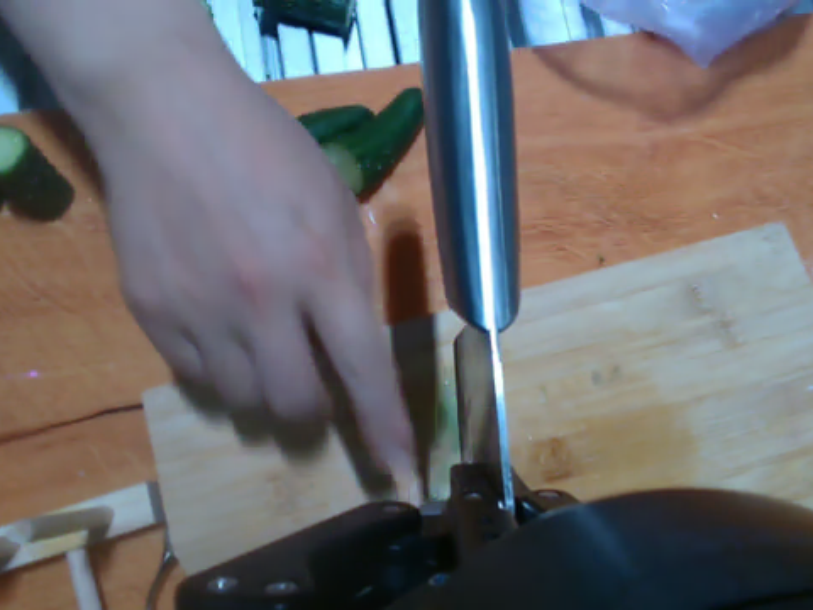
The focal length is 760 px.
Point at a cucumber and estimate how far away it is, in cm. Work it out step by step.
Location: (12, 161)
Edge pixels: (1, 191), (41, 154)
Size in the image = √((41 - 1)² + (191 - 154)²) = 54 px
Actual size ≈ 2.6 cm
Depth = focal length × actual size / size in the image = 760 × 2.6 / 54 = 36.6 cm
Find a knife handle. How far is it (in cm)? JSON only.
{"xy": [464, 78], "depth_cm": 17.0}
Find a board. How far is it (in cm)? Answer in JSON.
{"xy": [678, 382], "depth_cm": 36.5}
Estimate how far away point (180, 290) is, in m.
0.257
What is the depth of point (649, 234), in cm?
40.2
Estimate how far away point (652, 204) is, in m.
0.406
